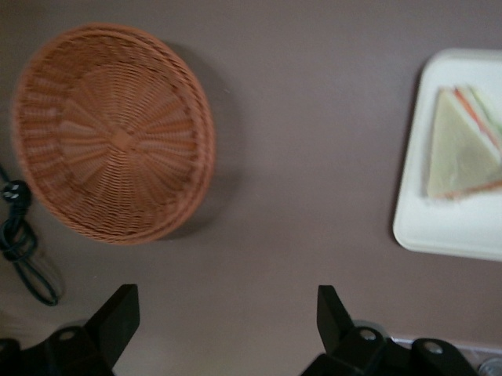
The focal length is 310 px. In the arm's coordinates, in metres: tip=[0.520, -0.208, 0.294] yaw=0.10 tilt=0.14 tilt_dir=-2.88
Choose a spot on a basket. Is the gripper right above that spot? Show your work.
Basket: pixel (114, 131)
Going straight down, the gripper lands at: (270, 190)
Offset right in the picture: about -0.227 m
Offset up in the picture: about 0.088 m
Picture right, in the arm's axes = (cos(yaw), sin(yaw)) = (cos(0.10), sin(0.10)) = (0.995, 0.100)
Picture up, in the arm's axes = (-sin(yaw), cos(yaw)) = (-0.100, 0.995)
Move = offset right * picture right + offset up * picture up = -0.227 * (0.995, 0.100) + 0.088 * (-0.100, 0.995) = (-0.235, 0.065) m
Goal = tip + move = (0.520, -0.208) + (-0.235, 0.065) = (0.285, -0.143) m
Length of the move = sqrt((-0.235)^2 + 0.065^2) = 0.244 m
Lined up (within 0.02 m)? 0.244 >= 0.02, so no
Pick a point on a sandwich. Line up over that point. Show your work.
Sandwich: pixel (466, 152)
Going straight down, the gripper lands at: (270, 190)
Offset right in the picture: about 0.256 m
Offset up in the picture: about 0.058 m
Picture right, in the arm's axes = (cos(yaw), sin(yaw)) = (cos(0.10), sin(0.10)) = (0.995, 0.100)
Picture up, in the arm's axes = (-sin(yaw), cos(yaw)) = (-0.100, 0.995)
Move = offset right * picture right + offset up * picture up = 0.256 * (0.995, 0.100) + 0.058 * (-0.100, 0.995) = (0.249, 0.083) m
Goal = tip + move = (0.520, -0.208) + (0.249, 0.083) = (0.769, -0.125) m
Length of the move = sqrt(0.249^2 + 0.083^2) = 0.262 m
Lined up before the move (within 0.02 m)? 0.262 >= 0.02, so no
